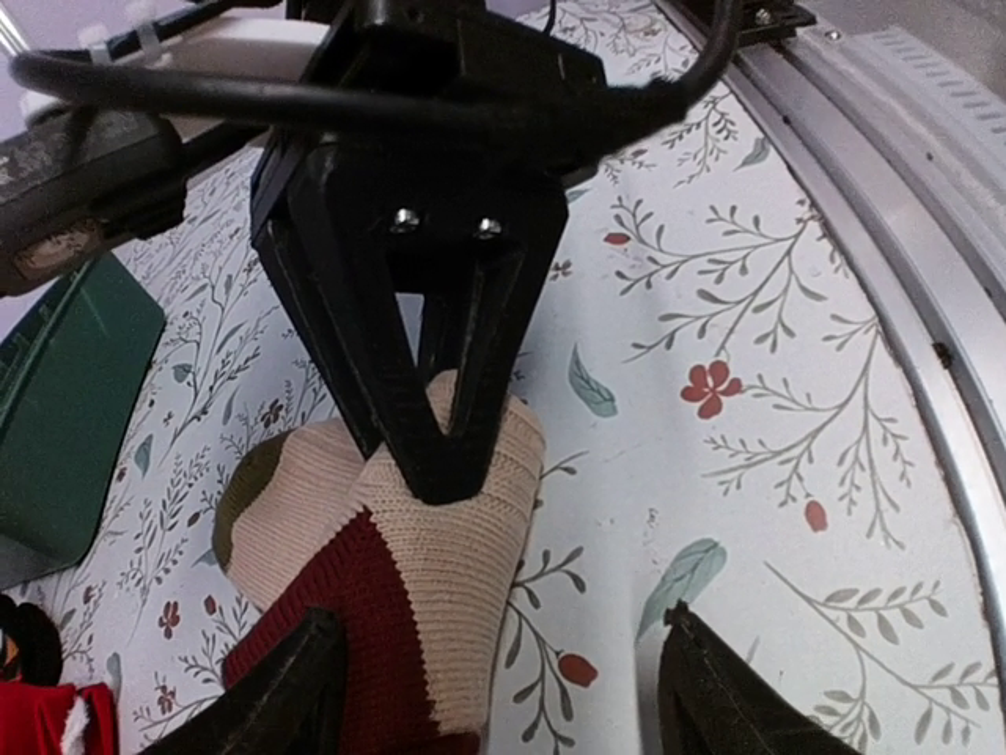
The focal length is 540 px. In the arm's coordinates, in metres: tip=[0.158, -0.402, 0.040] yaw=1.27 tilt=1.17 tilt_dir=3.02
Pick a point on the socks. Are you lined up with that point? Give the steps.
Socks: at (425, 551)
Going straight down, the gripper lands at: (559, 663)
Error right in the image ≈ -0.017 m
Error up in the image ≈ 0.020 m
Image right, in the arm's axes = (cos(yaw), sin(yaw)) = (cos(1.27), sin(1.27)) = (0.296, 0.955)
Image up, in the arm's axes = (-sin(yaw), cos(yaw)) = (-0.955, 0.296)
Move = error right * image right + error up * image up = -0.017 * (0.296, 0.955) + 0.020 * (-0.955, 0.296) = (-0.024, -0.010) m
Goal = tip + move = (0.158, -0.402) + (-0.024, -0.010) = (0.134, -0.412) m
Length of the move = sqrt((-0.024)^2 + (-0.010)^2) = 0.026 m
Lined up (within 0.02 m)? 0.026 >= 0.02, so no
